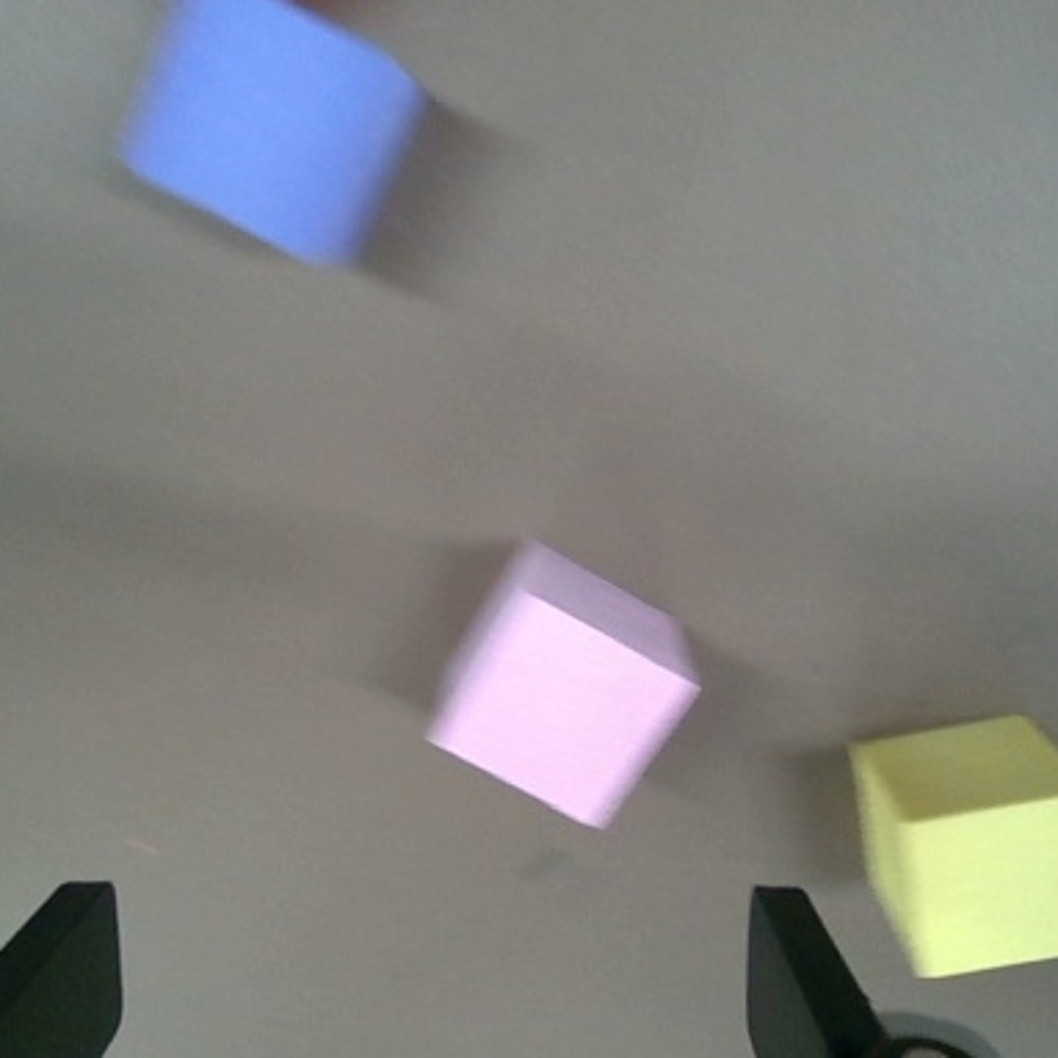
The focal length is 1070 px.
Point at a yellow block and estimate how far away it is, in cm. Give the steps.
Position in the image: (984, 843)
Edges: (967, 725), (1008, 965)
Apparent size = sqrt((1008 - 967)**2 + (965 - 725)**2) = 243 px
True size ~ 8.2 cm
Distance = focal length * true size / apparent size = 1070 * 8.2 / 243 = 36.1 cm
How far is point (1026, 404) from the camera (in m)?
0.367
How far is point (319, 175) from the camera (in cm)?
30.2
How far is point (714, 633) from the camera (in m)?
0.396
